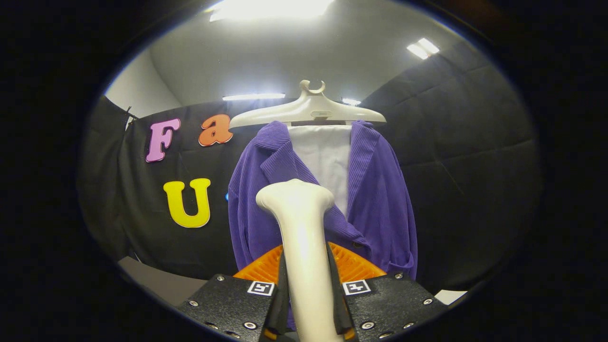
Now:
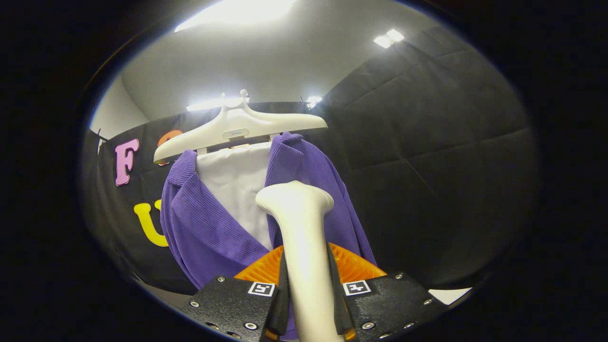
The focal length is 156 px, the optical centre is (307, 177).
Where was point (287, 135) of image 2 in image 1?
[362, 121]
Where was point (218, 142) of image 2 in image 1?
[303, 119]
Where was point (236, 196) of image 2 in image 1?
[321, 164]
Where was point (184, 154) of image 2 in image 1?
[273, 123]
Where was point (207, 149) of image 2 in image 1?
[291, 123]
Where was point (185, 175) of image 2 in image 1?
[281, 141]
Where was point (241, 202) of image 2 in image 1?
[324, 169]
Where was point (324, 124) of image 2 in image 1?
[383, 119]
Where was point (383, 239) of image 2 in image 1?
hidden
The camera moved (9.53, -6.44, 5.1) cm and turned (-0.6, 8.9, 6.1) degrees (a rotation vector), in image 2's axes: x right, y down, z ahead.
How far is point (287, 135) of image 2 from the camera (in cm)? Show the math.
Same point in image 1: (362, 121)
Lens distortion: too large to triangulate
Estimated depth ~ 27.3 cm
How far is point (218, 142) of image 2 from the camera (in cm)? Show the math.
Same point in image 1: (303, 119)
Lens distortion: too large to triangulate
Estimated depth ~ 25.2 cm
